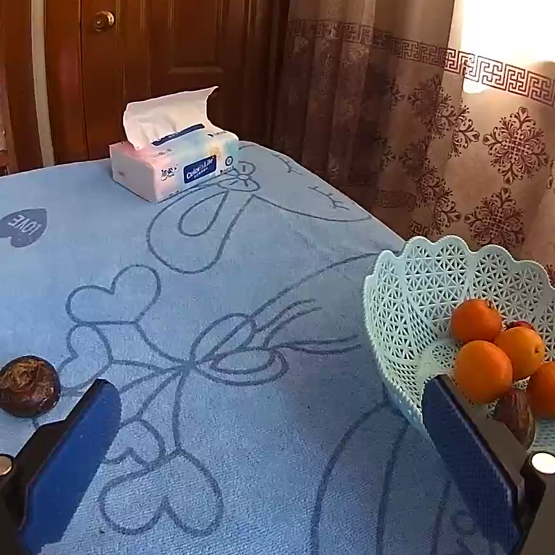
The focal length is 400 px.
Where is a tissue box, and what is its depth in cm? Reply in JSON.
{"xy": [176, 162], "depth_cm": 40.2}
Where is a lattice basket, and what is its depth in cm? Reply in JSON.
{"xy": [413, 290], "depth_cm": 28.2}
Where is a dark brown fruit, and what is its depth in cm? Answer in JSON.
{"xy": [28, 387], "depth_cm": 19.0}
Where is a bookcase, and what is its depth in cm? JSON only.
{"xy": [13, 62], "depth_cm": 89.0}
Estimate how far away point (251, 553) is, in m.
0.153
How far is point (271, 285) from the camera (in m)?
0.313
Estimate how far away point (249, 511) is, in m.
0.170
